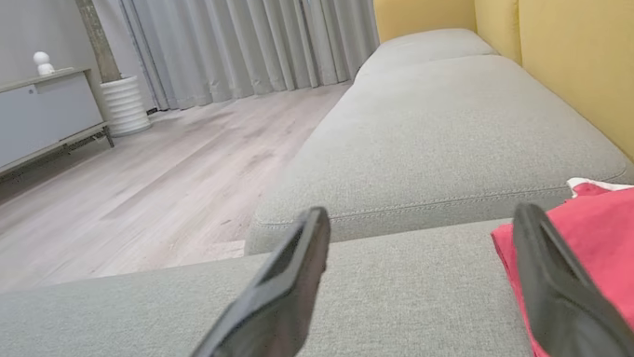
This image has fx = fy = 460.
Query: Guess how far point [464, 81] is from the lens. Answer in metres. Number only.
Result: 1.038
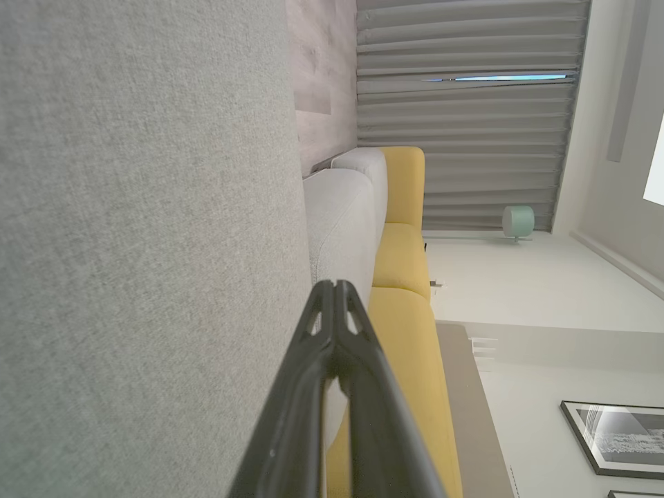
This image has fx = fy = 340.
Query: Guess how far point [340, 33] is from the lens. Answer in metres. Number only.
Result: 2.497
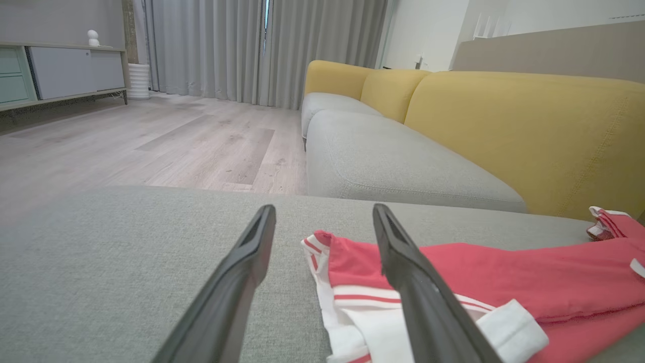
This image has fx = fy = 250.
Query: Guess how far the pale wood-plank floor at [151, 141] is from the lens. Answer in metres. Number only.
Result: 1.532
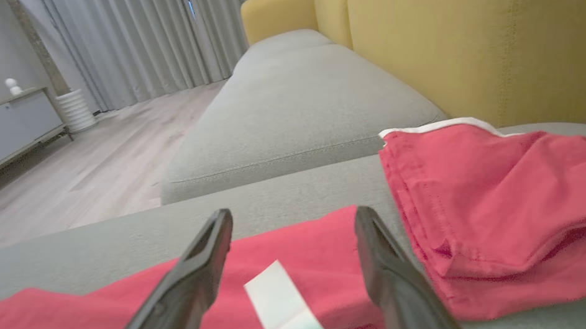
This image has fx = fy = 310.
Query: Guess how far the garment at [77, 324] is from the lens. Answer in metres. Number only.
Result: 0.189
